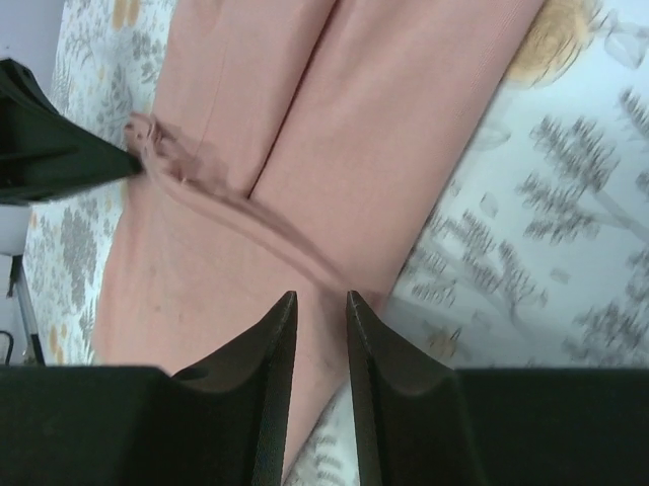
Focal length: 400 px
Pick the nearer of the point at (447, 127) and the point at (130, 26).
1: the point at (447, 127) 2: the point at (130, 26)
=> 1
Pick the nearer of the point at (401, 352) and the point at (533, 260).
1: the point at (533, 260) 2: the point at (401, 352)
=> 2
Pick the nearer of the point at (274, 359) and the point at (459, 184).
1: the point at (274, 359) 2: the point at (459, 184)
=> 1
